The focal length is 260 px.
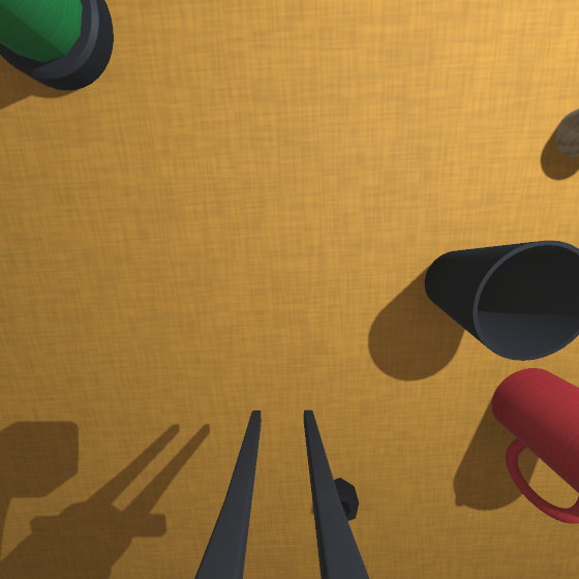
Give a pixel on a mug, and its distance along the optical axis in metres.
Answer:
(543,429), 0.231 metres

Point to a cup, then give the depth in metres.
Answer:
[513, 296], 0.224 metres

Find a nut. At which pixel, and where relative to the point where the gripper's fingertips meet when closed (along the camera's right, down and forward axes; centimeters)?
(347,495), offset (7.0, 16.5, 15.3)

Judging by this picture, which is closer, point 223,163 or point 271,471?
point 223,163

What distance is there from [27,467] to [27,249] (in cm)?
25.8

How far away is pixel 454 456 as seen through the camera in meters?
0.304

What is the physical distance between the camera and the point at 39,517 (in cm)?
31.6

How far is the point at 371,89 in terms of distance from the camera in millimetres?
220

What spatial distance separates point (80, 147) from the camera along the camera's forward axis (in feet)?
0.743

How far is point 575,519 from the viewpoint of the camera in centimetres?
21.0

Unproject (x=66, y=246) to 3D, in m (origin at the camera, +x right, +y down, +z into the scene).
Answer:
(-0.213, -0.041, 0.245)

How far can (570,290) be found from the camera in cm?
18.5

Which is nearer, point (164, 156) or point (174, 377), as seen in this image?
point (164, 156)

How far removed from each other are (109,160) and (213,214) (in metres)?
0.101

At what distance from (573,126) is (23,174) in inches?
18.80

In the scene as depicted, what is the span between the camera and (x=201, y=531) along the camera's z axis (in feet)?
1.063

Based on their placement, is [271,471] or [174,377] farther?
[271,471]

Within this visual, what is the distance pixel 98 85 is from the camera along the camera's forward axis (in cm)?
21.6

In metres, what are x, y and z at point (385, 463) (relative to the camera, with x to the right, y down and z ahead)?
(0.113, 0.207, 0.305)

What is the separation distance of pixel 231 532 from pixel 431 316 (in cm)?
25.4
